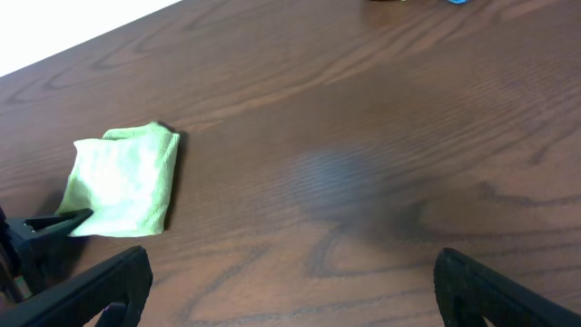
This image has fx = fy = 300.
### How far into the scene is the spot at [31, 120], counting from the camera, in millimetres?
523

### Find the cloth and give the pixel. Write can't see it for anything that's not in the picture.
[123, 182]

